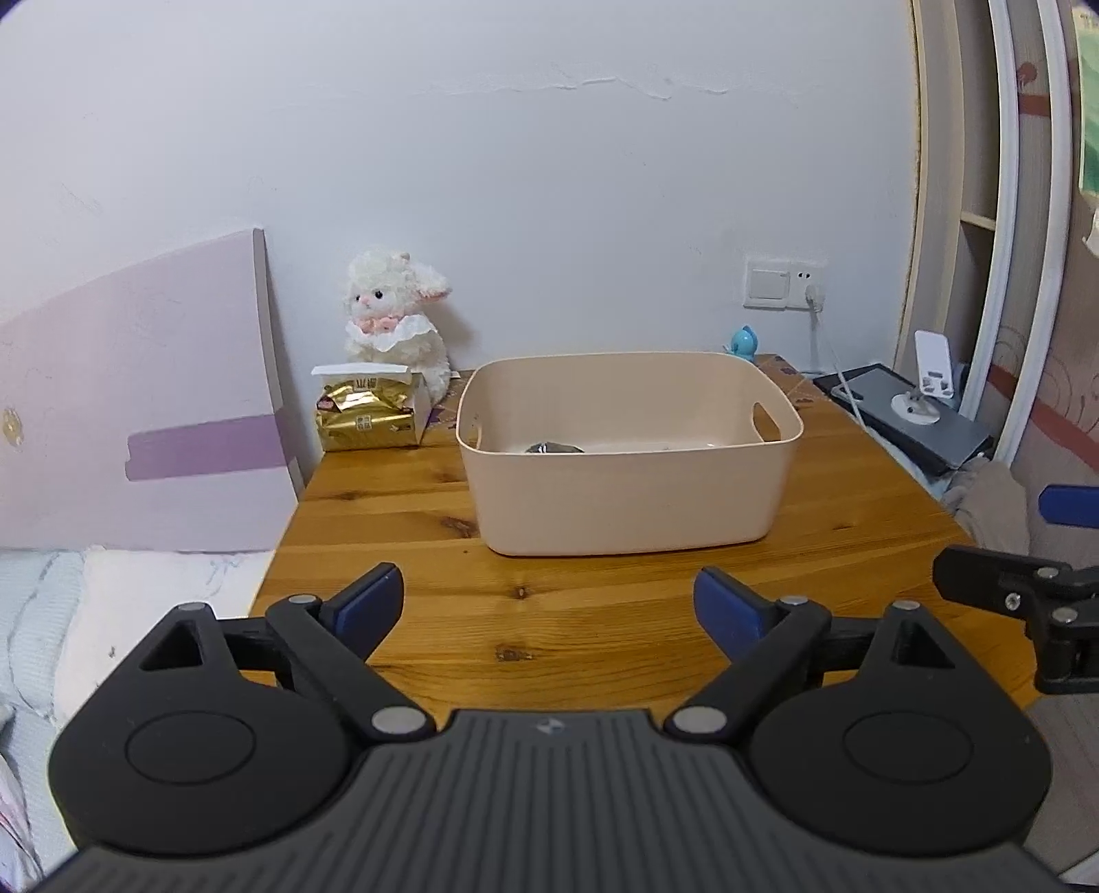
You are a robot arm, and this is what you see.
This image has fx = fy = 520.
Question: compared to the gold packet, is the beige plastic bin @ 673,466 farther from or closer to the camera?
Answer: closer

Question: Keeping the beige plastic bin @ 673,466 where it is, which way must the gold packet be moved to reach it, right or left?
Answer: right

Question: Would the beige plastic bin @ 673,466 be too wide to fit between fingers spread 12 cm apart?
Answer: yes

